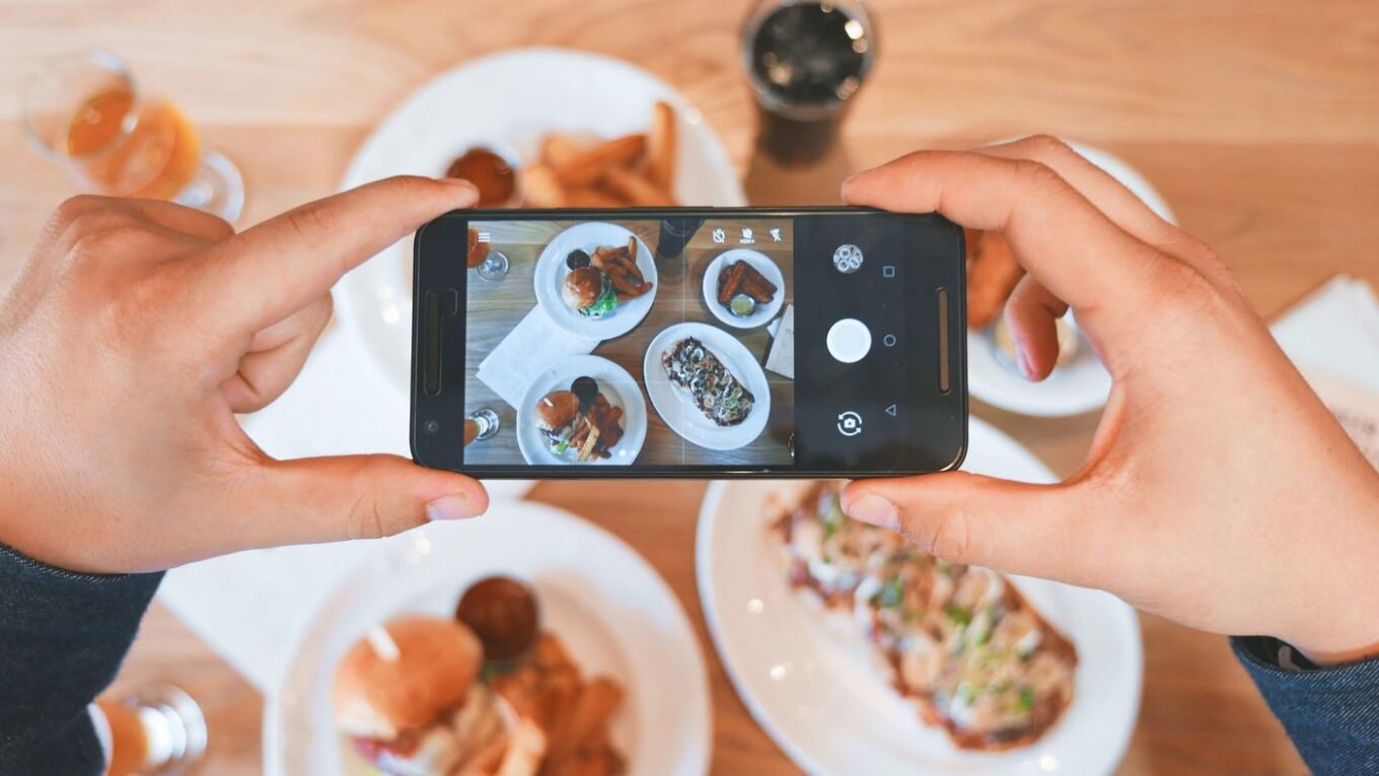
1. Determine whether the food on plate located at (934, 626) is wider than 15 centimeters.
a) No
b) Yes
a
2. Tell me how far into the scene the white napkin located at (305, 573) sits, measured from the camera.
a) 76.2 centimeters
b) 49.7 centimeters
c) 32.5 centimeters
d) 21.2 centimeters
a
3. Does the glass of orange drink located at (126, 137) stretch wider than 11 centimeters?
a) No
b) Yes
a
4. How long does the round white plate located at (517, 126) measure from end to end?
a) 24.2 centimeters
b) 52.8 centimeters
a
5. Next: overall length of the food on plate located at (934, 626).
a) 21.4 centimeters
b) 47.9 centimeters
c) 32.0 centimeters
a
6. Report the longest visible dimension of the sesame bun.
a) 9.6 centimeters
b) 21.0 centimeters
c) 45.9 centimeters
a
